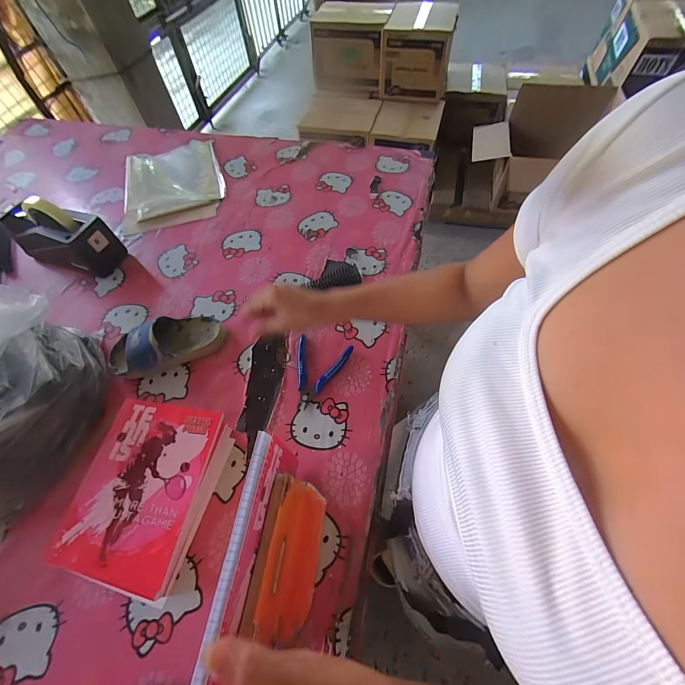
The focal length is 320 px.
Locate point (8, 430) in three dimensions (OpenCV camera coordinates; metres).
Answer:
(-0.394, 0.103, 0.380)

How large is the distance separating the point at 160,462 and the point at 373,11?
233.0 cm

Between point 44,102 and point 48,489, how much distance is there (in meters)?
1.998

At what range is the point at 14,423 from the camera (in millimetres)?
380

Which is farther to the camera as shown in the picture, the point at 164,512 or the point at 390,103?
the point at 390,103

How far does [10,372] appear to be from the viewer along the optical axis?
41.2cm

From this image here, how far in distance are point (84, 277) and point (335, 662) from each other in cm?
73.2

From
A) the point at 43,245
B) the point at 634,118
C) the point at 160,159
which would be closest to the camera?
the point at 634,118

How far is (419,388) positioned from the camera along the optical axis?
4.688ft

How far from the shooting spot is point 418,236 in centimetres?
62.9

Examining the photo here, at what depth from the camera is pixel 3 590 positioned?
38.2cm

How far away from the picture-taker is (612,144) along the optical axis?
0.554 feet

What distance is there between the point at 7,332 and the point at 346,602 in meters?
0.520

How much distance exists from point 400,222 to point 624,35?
1931 millimetres

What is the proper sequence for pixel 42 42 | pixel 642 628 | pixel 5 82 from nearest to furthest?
pixel 642 628
pixel 5 82
pixel 42 42

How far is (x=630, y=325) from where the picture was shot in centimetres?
15.1

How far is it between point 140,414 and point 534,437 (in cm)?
47.4

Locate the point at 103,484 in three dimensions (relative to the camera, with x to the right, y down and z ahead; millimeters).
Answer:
(-301, 178, 405)

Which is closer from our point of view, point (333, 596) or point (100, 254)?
point (333, 596)

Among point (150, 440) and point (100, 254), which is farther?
point (100, 254)

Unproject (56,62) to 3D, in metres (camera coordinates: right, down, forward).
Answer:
(-1.410, -1.380, 1.588)

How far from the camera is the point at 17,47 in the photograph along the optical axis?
5.040ft

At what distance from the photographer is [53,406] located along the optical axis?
42.8 centimetres
